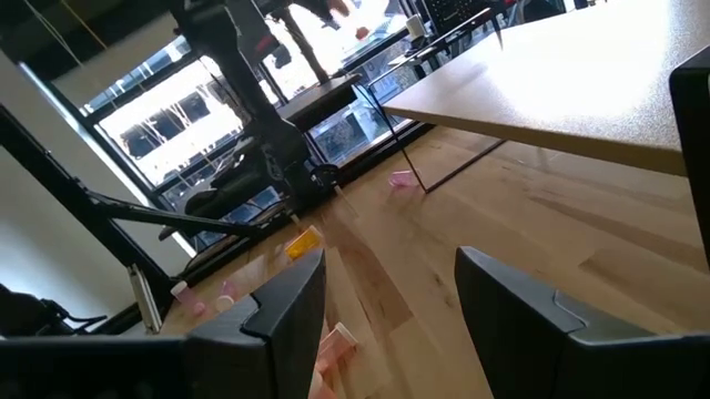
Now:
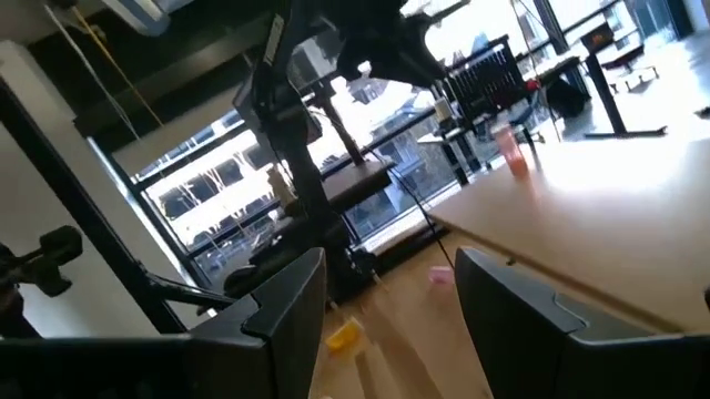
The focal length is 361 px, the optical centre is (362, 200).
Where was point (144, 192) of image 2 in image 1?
[98, 126]
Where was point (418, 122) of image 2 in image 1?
[391, 45]
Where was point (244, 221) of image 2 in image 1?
[211, 153]
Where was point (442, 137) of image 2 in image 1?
[413, 58]
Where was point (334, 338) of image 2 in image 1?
[294, 246]
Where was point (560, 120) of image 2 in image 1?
hidden
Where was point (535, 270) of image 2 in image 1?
[486, 133]
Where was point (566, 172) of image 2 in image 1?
[530, 43]
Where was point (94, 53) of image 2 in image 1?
out of view
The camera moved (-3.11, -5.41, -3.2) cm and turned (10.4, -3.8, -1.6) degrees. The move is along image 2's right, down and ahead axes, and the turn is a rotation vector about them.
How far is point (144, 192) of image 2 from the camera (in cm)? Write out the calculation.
In image 1: (98, 126)
Lens distortion: small
Corrected for the turn = (98, 126) rotated by (-10.4, 3.8, 1.6) degrees = (139, 188)
Disparity in x = 139 - 144 = -5 px, too small to triangulate
Depth by eye ≈ 316.4 cm
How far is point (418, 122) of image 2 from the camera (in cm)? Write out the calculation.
In image 1: (391, 45)
Lens distortion: small
Corrected for the turn = (391, 45) rotated by (-10.4, 3.8, 1.6) degrees = (416, 118)
Disparity in y = 118 - 122 = -4 px, too small to triangulate
Depth by eye ≈ 373.3 cm
